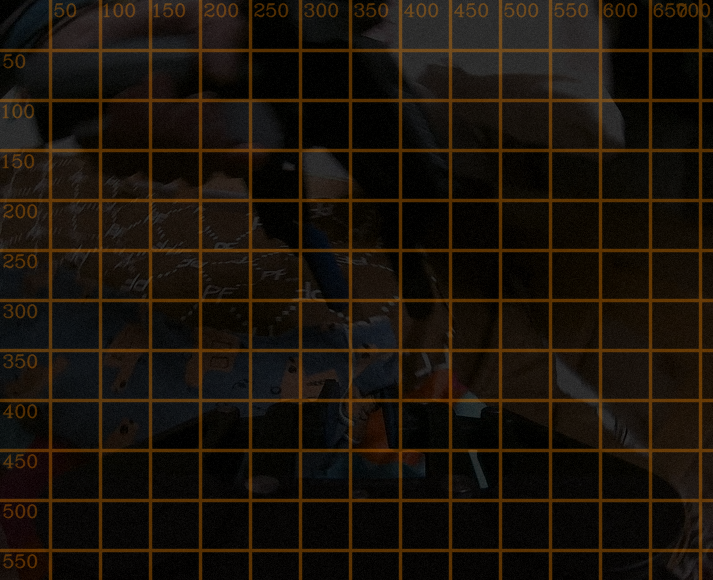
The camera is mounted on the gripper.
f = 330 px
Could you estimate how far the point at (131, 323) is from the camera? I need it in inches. 9.9 inches.
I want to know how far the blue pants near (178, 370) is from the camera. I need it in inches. 9.1 inches.
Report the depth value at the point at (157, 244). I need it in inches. 16.4 inches.
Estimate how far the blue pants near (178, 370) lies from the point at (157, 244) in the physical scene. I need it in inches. 11.1 inches.
